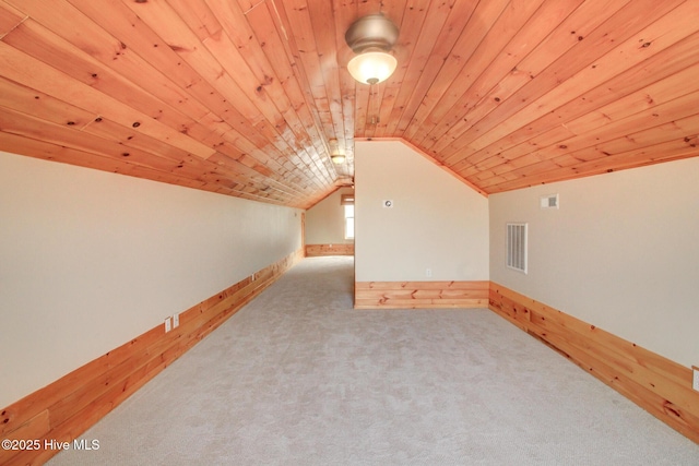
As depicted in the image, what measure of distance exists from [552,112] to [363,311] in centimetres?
302

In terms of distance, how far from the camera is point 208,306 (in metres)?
3.34

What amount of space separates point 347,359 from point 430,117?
2.34m

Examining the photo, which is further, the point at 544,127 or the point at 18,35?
the point at 544,127

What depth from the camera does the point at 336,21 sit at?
4.95ft

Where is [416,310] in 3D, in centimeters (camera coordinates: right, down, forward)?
(91, 105, 407)

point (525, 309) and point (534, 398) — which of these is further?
point (525, 309)

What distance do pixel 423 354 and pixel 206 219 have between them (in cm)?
268

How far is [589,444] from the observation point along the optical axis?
5.31 ft

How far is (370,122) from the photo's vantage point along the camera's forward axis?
333cm

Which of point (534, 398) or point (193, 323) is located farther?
point (193, 323)

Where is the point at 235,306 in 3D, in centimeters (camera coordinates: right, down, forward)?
(-155, 100, 411)

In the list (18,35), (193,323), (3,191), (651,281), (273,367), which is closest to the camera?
(18,35)

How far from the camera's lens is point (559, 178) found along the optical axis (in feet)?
8.84

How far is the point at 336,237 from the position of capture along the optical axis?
10203mm

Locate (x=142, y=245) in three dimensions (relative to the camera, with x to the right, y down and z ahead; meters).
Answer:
(-1.61, 0.09, 2.35)

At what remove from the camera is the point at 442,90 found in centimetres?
221

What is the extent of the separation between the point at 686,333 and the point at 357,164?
3320 millimetres

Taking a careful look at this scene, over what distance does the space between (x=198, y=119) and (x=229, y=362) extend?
6.53ft

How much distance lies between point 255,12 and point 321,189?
21.6 feet

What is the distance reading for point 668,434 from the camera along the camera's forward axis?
1702mm

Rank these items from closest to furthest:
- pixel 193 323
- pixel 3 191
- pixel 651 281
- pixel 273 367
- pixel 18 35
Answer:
pixel 18 35, pixel 3 191, pixel 651 281, pixel 273 367, pixel 193 323

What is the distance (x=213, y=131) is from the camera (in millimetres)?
2160
